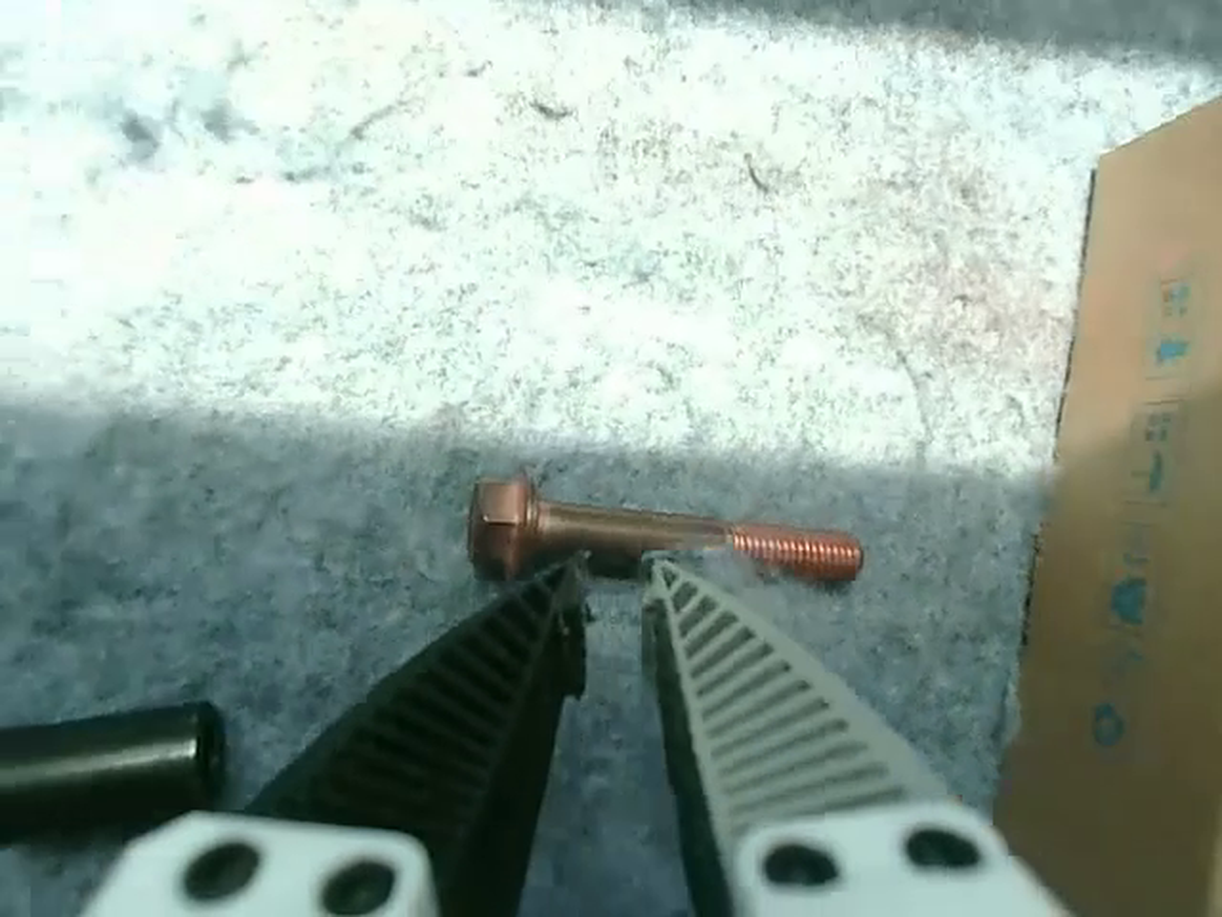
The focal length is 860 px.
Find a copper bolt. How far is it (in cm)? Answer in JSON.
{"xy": [510, 524], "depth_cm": 14.2}
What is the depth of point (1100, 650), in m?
0.160
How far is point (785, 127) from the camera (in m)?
0.174
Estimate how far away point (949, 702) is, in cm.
17.7
